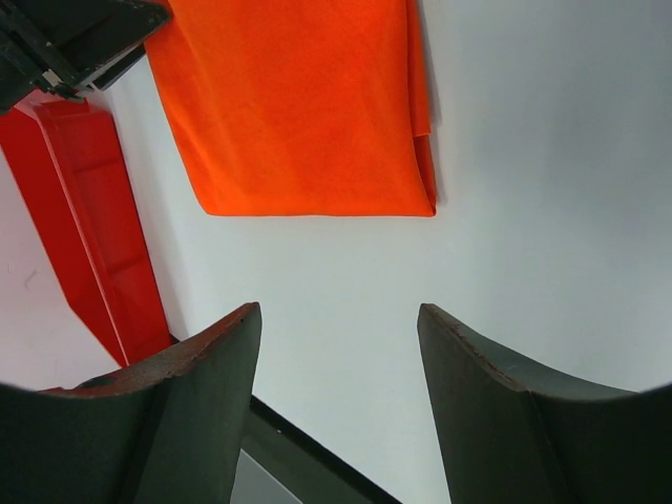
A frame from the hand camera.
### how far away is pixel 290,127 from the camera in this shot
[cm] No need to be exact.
Approx. 27 centimetres.

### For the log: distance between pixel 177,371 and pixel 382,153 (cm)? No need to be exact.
Approx. 18 centimetres.

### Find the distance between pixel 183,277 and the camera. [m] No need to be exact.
Approx. 0.54 metres.

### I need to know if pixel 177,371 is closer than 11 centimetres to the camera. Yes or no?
Yes.

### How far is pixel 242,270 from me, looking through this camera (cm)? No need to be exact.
Approx. 42 centimetres.

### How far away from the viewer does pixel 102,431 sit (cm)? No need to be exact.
Approx. 5 centimetres.

